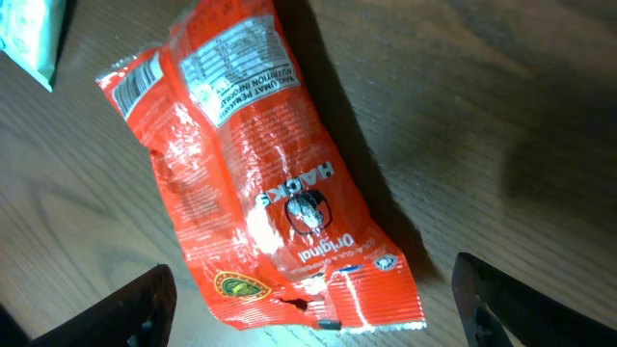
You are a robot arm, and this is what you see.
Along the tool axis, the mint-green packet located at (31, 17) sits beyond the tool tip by 13.9 cm.
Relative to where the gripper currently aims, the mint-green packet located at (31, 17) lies 16.9 cm left and 7.8 cm up.
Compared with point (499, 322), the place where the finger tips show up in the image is higher.
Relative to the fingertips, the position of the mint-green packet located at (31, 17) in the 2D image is higher.
